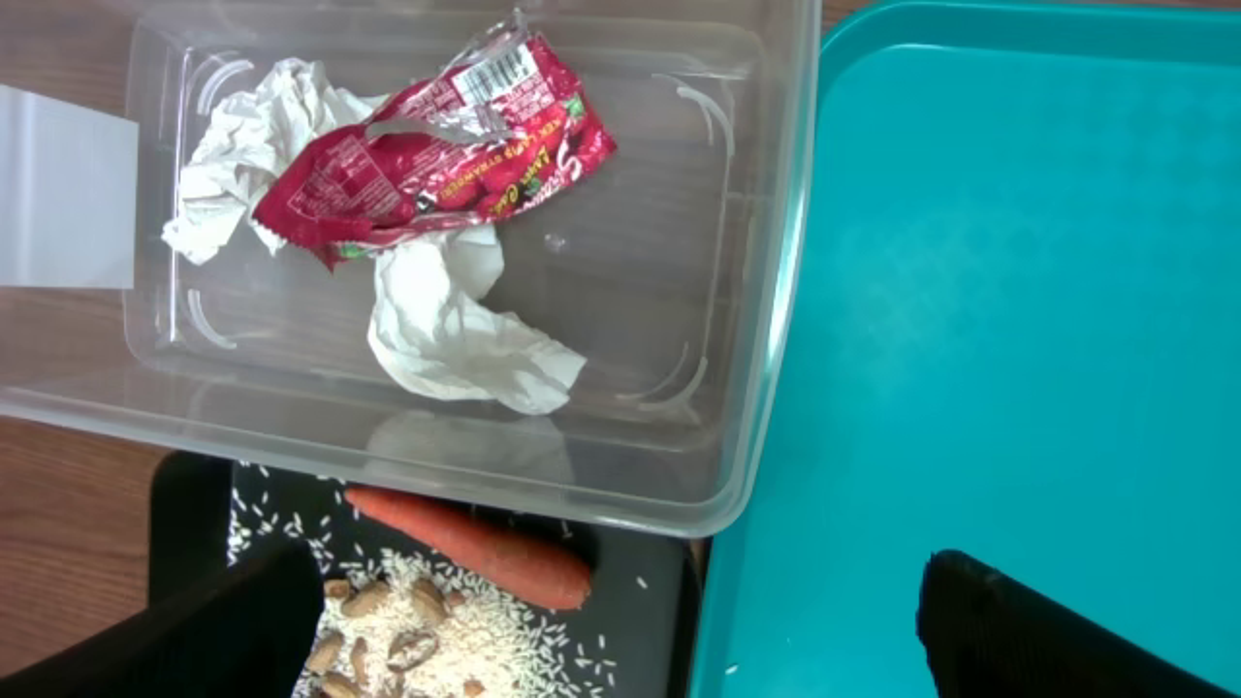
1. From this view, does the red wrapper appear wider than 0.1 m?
no
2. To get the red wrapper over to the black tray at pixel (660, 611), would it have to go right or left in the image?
right
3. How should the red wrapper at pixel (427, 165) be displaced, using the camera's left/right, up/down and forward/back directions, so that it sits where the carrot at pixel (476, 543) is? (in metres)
right: 0.011 m, down: 0.168 m, forward: 0.039 m
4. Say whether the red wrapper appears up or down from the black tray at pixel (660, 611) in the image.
up
